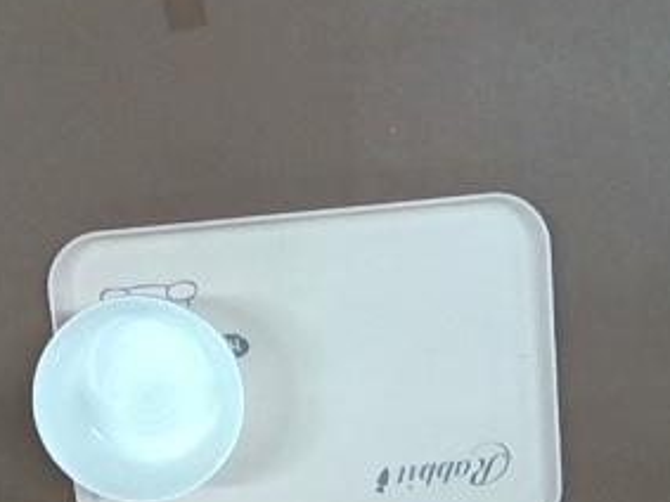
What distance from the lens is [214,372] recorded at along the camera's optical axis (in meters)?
0.532

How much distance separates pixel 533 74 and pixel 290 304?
7.90 inches

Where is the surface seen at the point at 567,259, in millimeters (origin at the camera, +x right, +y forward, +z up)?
(142, 583, -7)

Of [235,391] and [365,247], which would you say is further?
[365,247]

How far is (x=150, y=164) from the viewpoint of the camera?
55.6 cm

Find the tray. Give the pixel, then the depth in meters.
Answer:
[441,349], 0.577 meters

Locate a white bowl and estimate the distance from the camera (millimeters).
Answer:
(140, 398), 545 millimeters

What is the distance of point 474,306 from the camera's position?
578 millimetres

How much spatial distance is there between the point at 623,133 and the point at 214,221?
0.254m

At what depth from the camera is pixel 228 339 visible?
0.564 metres

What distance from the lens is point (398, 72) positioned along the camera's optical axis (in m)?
0.568

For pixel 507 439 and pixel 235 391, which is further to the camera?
pixel 507 439

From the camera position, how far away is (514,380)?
582 mm

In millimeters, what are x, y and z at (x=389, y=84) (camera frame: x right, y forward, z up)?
(31, 568, 98)

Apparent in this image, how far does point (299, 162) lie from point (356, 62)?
6.7 cm

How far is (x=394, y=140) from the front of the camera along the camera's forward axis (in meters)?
0.570

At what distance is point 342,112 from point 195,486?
9.39 inches

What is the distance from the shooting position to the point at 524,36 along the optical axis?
57.5 centimetres
